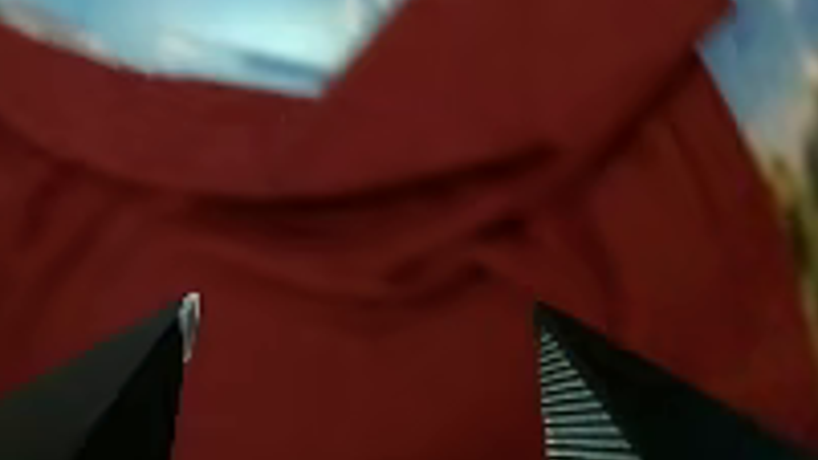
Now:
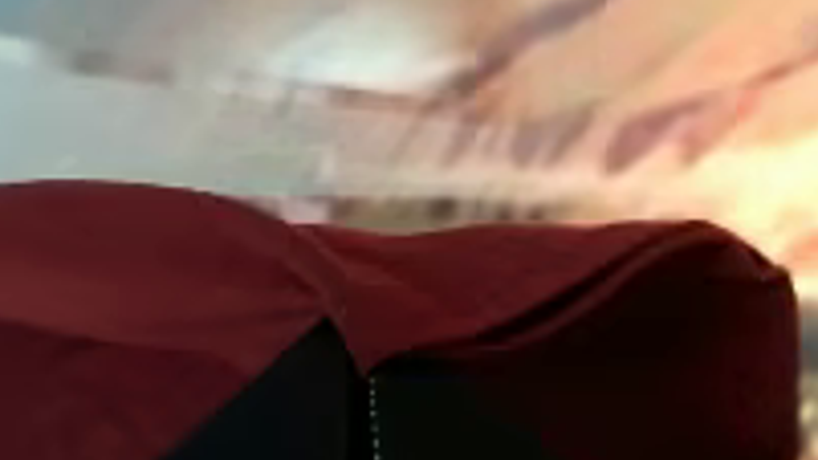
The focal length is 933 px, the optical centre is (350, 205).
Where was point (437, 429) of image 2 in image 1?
on the gripper
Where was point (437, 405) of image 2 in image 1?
on the gripper
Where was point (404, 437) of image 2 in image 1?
on the gripper
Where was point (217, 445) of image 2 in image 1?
on the gripper
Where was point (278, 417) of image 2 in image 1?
on the gripper
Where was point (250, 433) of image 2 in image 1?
on the gripper
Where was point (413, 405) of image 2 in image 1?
on the gripper
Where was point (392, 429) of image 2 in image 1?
on the gripper
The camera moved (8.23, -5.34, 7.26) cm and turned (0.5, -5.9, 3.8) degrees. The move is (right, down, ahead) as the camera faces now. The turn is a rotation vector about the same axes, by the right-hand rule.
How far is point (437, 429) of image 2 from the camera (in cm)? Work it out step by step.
Same point in image 1: it moves with the camera, so can't triangulate
Depth ≈ 14.0 cm
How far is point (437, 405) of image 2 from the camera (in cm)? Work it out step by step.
Same point in image 1: it moves with the camera, so can't triangulate
Depth ≈ 14.8 cm
